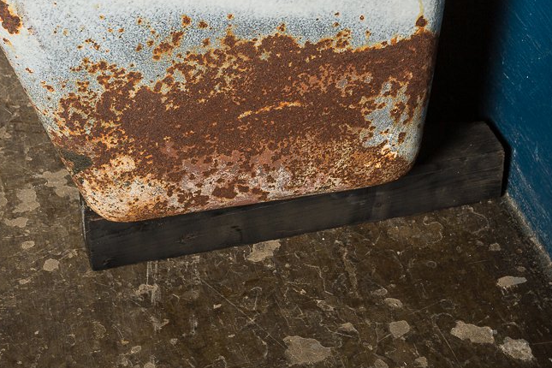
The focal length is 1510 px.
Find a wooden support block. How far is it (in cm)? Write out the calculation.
Pixel: (419, 191)
Endpoints: (87, 252), (501, 163)
Size in the image = sqrt((501 - 87)**2 + (252 - 163)**2) = 423 px
Real size ~ 47.0 cm
Distance = focal length * real size / size in the image = 1510 * 47.0 / 423 = 167.8 cm
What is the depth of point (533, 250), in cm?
166.3
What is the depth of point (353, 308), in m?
1.602
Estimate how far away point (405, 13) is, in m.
1.463
